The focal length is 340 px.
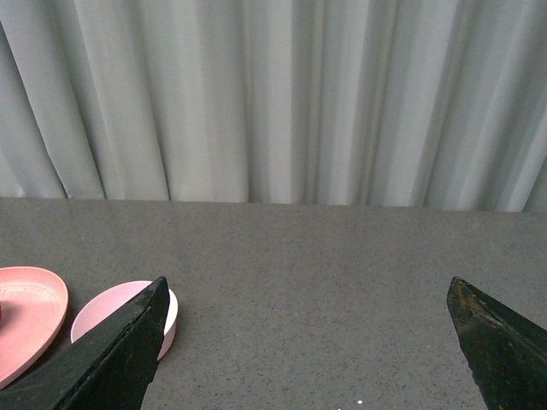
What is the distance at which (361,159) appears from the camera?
2.305ft

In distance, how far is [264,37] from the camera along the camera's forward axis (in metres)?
0.583

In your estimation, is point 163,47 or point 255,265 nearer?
point 255,265

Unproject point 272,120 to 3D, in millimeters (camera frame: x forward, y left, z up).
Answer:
(656, 3, 172)

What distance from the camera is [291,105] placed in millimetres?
624

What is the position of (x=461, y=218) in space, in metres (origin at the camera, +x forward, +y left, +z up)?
(0.674, -0.375, -0.018)

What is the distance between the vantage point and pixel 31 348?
412 mm

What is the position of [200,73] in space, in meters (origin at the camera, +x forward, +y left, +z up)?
(0.597, 0.129, 0.240)

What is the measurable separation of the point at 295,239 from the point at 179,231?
0.217 m

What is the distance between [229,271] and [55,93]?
0.459 m

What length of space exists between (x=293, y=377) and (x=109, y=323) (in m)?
0.356

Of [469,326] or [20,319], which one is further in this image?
[20,319]

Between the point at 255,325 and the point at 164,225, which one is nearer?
the point at 255,325

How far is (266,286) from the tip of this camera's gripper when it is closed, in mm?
422

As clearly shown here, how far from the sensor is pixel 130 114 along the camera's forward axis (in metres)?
0.634

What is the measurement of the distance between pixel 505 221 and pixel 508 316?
71.0 centimetres

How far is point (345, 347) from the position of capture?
42.0 cm

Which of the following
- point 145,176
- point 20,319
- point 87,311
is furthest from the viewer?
point 145,176

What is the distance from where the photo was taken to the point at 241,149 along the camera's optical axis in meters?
0.690

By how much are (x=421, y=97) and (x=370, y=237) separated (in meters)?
0.273

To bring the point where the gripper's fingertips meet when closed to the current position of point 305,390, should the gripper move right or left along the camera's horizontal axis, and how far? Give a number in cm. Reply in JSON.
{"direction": "right", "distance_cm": 2.7}

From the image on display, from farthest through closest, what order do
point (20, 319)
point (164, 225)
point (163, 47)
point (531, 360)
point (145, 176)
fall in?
1. point (145, 176)
2. point (164, 225)
3. point (163, 47)
4. point (20, 319)
5. point (531, 360)

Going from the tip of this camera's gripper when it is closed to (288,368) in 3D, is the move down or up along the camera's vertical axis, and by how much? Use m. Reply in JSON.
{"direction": "down", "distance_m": 0.164}

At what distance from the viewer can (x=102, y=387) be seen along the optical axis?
0.224 feet

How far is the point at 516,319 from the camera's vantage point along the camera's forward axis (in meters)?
0.080

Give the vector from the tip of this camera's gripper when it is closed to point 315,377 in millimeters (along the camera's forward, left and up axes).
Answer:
(286, -40, -169)

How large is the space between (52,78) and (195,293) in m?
0.469
